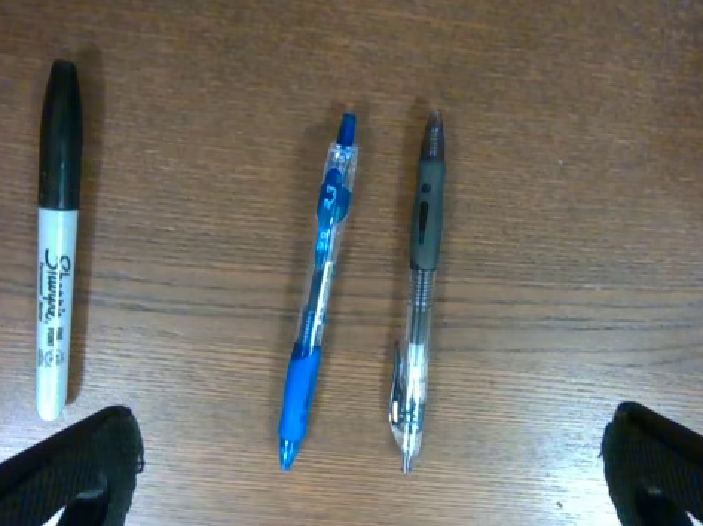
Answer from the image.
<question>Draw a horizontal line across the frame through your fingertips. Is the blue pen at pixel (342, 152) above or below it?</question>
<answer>above</answer>
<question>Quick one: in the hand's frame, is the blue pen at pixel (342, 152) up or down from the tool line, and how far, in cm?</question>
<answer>3.1 cm up</answer>
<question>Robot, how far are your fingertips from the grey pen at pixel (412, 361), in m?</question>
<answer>0.097 m</answer>
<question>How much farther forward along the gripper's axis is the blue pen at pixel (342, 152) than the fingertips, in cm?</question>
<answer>9.9 cm</answer>
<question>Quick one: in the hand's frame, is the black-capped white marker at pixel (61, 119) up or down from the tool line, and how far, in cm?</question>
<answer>4.3 cm up</answer>
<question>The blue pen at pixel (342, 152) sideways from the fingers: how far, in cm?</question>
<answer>1.2 cm to the left</answer>
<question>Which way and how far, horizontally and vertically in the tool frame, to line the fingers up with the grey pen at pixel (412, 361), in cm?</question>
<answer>1.4 cm to the right, 4.8 cm down</answer>
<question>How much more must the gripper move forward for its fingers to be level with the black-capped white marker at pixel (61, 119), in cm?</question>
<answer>9.7 cm</answer>
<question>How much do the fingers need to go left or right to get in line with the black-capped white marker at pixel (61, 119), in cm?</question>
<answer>10.8 cm to the left</answer>
